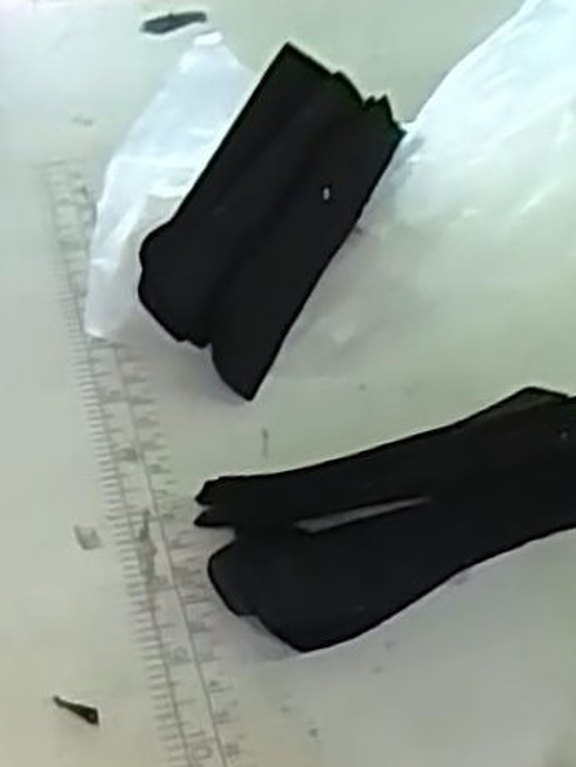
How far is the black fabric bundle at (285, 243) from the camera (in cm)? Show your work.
Endpoints: (339, 72), (179, 343)
Real span ≈ 11.0 cm
Span in the image = √((339 - 179)² + (343 - 72)²) = 315 px
Focal length ≈ 1180 px
Distance from the camera = focal length · real span / span in the image = 1180 · 11.0 / 315 = 41.2 cm
